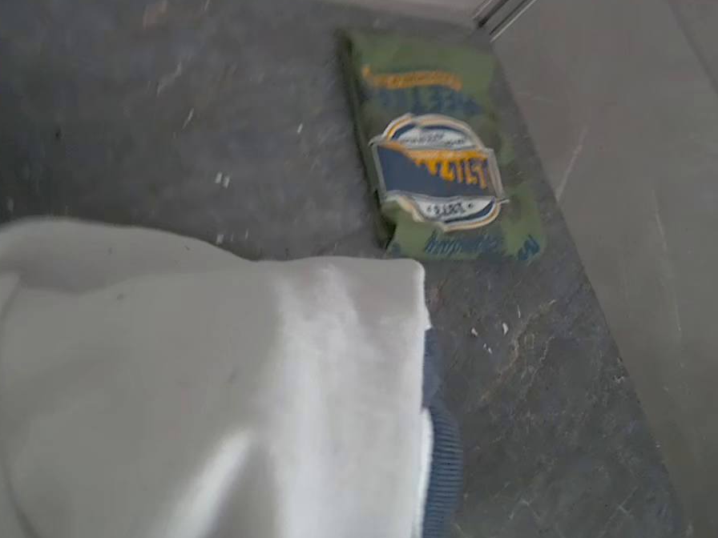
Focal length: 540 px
Prompt: How far off is point 179,194 from whoever took this picture?
(1) 639 millimetres (2) 436 millimetres
Response: (2) 436 millimetres

Prompt: Point 30,47 and point 260,74: how much farther off is the second one?
(1) 25 millimetres (2) 78 millimetres (3) 137 millimetres (4) 44 millimetres
Response: (3) 137 millimetres

Prompt: How far does point 643,384 lie from the point of view of this shot?
(1) 717 millimetres (2) 428 millimetres
Response: (1) 717 millimetres

Prompt: distance point 699,493 and point 684,118
(1) 406 millimetres (2) 154 millimetres (3) 250 millimetres (4) 95 millimetres
Response: (1) 406 millimetres

Prompt: From the camera, how far is point 605,473?
(1) 1261 millimetres (2) 615 millimetres (3) 2586 millimetres
Response: (2) 615 millimetres

Prompt: Need depth of point 684,118 from the camera.
(1) 666 millimetres (2) 1306 millimetres
Response: (1) 666 millimetres

Prompt: Depth reading at point 699,493?
(1) 2634 millimetres (2) 687 millimetres (3) 1075 millimetres (4) 1683 millimetres
Response: (2) 687 millimetres

